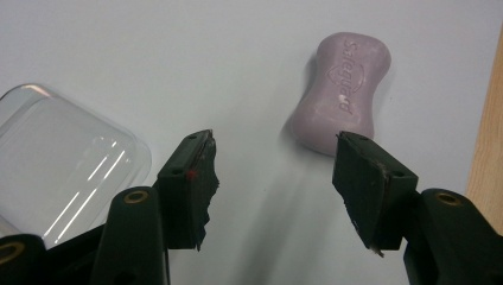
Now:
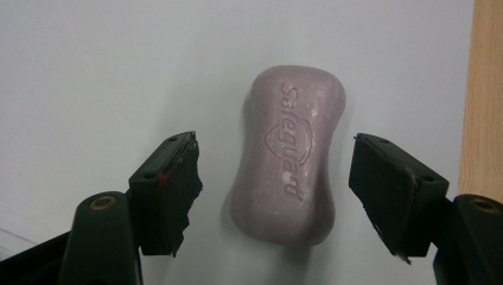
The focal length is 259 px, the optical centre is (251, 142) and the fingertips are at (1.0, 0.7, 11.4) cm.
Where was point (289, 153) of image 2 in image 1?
[345, 83]
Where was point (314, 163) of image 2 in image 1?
[364, 94]
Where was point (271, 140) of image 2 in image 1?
[332, 74]
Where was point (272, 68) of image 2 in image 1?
[336, 33]
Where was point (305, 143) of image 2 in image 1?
[358, 79]
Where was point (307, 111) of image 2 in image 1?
[362, 59]
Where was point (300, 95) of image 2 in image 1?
[358, 48]
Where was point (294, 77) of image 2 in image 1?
[355, 37]
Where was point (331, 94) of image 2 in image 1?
[381, 52]
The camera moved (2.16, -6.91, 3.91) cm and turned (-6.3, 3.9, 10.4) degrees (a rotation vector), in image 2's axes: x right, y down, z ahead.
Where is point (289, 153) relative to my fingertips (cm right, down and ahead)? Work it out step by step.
Same point in image 1: (345, 83)
Lens distortion: small
With the camera's turn undone = (345, 83) rotated by (6.3, -3.9, -10.4) degrees = (314, 39)
Disparity in y = 39 - 153 = -114 px
Pixels from centre = 39 - 142 = -103 px
Depth = (focal length · move down - pixels from centre · move ahead) / disparity = (259 · (-6.91) - (-103) · 3.91) / (-114) = (-1789.69 - (-402.73)) / (-114) = -1386.96 / (-114) = 12.2 cm
Right of the camera = (x - centre x) · depth / focal length = (289 - 251) · 12.2 / 259 = 1.8 cm
Down from the camera = (y - centre y) · depth / focal length = (153 - 142) · 12.2 / 259 = 0.5 cm
Offset = (right, down, depth) - fingertips = (1.8, 0.5, 12.2) - (1.0, 0.7, 11.4) = (0.8, -0.2, 0.8) cm
Is that point where the fingertips would close? maybe
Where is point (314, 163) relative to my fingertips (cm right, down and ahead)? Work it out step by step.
Same point in image 1: (364, 94)
Lens distortion: small
With the camera's turn undone = (364, 94) rotated by (6.3, -3.9, -10.4) degrees = (334, 47)
Disparity in y = 47 - 163 = -116 px
Pixels from centre = 47 - 142 = -95 px
Depth = (focal length · move down - pixels from centre · move ahead) / disparity = (259 · (-6.91) - (-95) · 3.91) / (-116) = (-1789.69 - (-371.45)) / (-116) = -1418.24 / (-116) = 12.2 cm
Right of the camera = (x - centre x) · depth / focal length = (314 - 251) · 12.2 / 259 = 3.0 cm
Down from the camera = (y - centre y) · depth / focal length = (163 - 142) · 12.2 / 259 = 1.0 cm
Offset = (right, down, depth) - fingertips = (3.0, 1.0, 12.2) - (1.0, 0.7, 11.4) = (2.0, 0.3, 0.8) cm
Is that point where the fingertips would close? maybe
